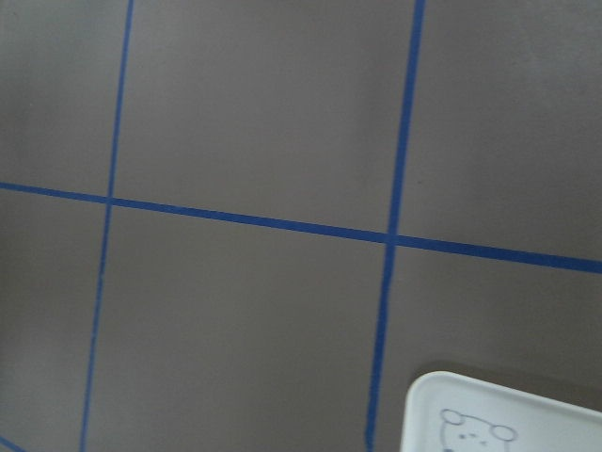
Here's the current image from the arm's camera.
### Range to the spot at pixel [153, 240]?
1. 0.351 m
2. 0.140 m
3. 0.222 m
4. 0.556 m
4

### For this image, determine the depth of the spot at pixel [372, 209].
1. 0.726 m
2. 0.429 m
2

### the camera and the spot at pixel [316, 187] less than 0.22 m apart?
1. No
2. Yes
1

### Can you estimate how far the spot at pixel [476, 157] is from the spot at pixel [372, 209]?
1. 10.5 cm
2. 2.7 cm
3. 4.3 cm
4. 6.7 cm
1

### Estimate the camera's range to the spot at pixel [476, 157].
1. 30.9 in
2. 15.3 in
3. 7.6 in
2

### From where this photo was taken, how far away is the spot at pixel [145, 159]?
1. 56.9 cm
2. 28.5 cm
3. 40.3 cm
1

